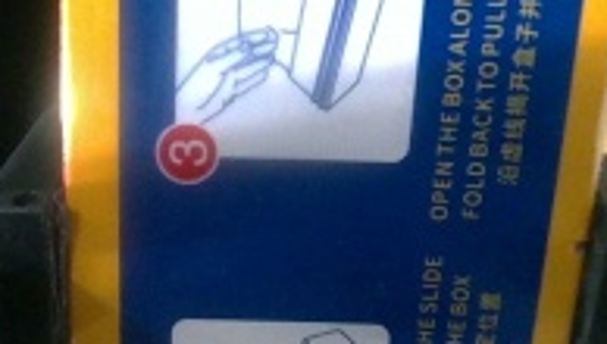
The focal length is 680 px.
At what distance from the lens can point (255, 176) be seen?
7.8cm

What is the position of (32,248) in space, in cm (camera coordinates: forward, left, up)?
(7.3, 3.0, -0.9)

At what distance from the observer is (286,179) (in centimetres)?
7.8

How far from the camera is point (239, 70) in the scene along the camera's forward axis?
0.074m

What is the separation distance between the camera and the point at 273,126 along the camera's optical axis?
76 mm

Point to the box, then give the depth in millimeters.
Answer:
(330,114), 76 millimeters

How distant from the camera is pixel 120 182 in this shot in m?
0.076

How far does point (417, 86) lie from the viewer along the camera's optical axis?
7.6cm

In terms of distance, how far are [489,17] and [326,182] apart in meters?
0.025

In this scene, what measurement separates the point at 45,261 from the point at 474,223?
0.160ft

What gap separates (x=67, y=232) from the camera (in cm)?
7.6

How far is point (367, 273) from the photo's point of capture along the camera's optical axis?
8.3cm

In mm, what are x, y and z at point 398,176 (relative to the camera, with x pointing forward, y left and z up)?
(79, -11, 0)

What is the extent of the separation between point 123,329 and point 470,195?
0.143 ft
